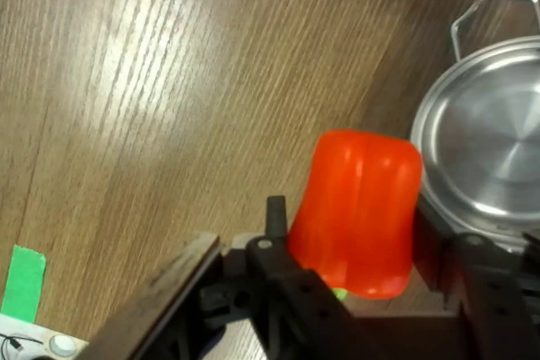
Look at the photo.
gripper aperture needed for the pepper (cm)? 4.2 cm
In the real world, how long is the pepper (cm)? 5.8 cm
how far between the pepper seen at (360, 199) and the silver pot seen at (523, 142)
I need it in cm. 14.3 cm
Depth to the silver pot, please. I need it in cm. 23.5 cm
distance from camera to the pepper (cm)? 14.8 cm
